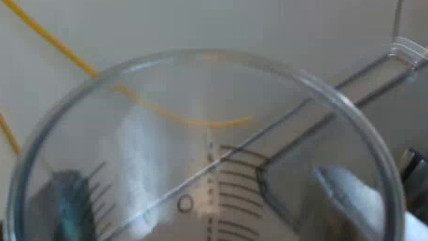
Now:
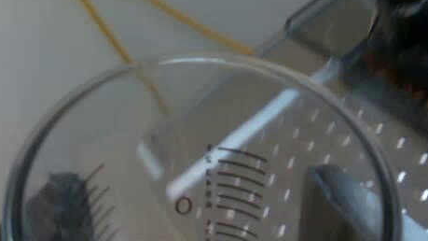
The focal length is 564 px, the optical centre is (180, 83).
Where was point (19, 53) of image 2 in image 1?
out of view
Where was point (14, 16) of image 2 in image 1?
out of view
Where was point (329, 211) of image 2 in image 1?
on the gripper
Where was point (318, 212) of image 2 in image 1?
on the gripper
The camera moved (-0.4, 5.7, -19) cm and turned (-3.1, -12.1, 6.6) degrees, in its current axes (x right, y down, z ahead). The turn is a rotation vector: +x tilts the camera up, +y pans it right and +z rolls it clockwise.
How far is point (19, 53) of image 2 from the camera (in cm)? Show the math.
In image 1: out of view, so can't triangulate
Estimated depth ≈ 105.4 cm
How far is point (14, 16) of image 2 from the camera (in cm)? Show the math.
In image 1: out of view, so can't triangulate
Estimated depth ≈ 102.6 cm
